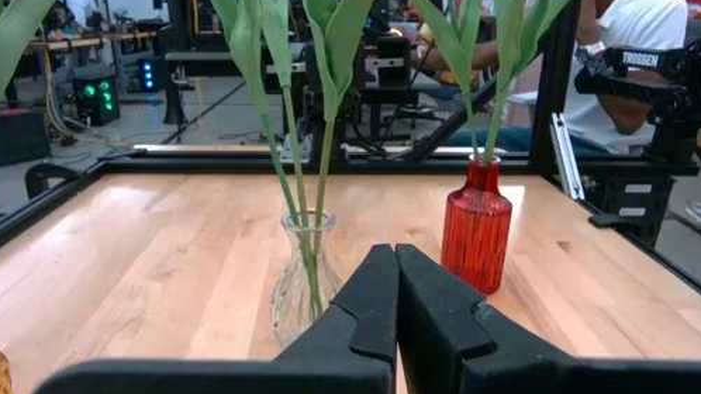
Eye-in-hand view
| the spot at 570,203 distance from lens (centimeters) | 66.4 |
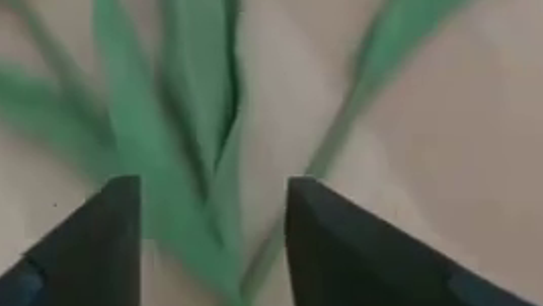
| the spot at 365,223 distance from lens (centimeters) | 9.1 |
